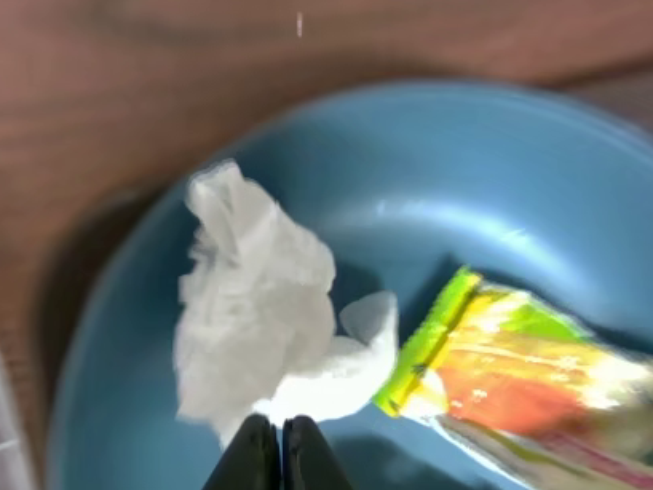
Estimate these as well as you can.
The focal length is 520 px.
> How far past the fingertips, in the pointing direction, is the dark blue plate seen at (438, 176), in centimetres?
roughly 9 centimetres
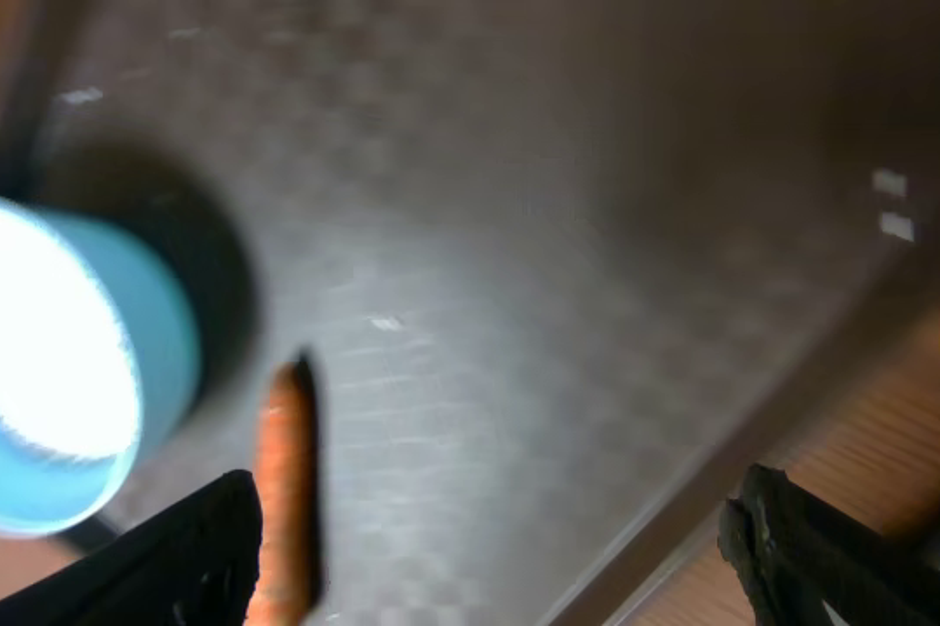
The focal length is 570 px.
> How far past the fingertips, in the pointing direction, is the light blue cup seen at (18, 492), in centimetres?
roughly 10 centimetres
